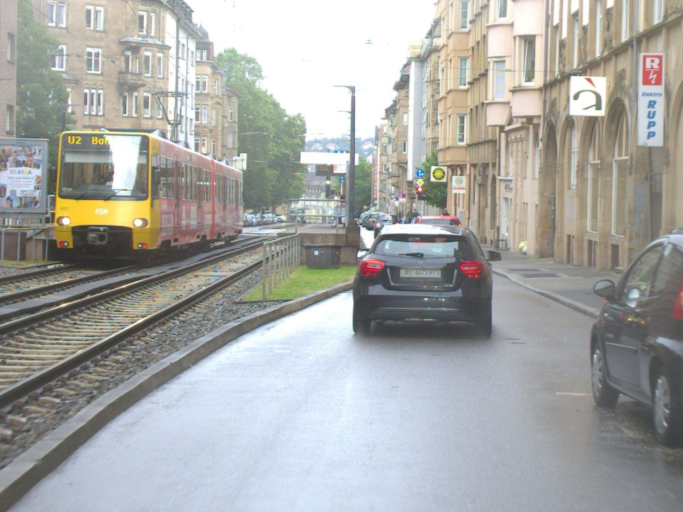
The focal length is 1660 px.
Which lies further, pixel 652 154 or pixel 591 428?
pixel 652 154

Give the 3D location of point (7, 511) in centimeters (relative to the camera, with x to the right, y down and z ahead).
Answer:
(-164, 125, 823)

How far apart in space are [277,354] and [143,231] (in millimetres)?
25770

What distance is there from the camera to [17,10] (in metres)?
78.0

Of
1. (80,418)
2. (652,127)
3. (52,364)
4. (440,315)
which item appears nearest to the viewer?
(80,418)

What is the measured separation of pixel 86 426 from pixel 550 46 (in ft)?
158

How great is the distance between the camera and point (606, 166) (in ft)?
153

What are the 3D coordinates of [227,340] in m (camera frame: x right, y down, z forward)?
(-1.25, 0.93, 18.34)

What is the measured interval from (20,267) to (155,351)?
21.5 metres

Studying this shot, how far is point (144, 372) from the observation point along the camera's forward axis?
1559cm

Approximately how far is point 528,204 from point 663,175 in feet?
89.5

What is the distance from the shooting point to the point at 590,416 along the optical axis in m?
12.9

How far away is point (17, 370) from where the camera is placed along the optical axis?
54.7ft

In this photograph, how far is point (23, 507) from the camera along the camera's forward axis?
8.57 meters

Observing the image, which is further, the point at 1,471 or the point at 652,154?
the point at 652,154

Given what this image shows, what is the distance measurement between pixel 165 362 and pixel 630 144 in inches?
1075

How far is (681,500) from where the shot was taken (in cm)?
919

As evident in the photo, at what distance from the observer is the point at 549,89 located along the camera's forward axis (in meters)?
57.6

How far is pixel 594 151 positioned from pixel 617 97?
15.2ft

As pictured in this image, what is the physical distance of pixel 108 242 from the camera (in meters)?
42.1

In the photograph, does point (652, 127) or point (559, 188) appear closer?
point (652, 127)

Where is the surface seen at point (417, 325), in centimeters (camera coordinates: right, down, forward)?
(93, 85, 2024)

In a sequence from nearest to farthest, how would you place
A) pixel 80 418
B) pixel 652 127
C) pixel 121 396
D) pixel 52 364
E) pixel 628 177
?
1. pixel 80 418
2. pixel 121 396
3. pixel 52 364
4. pixel 652 127
5. pixel 628 177
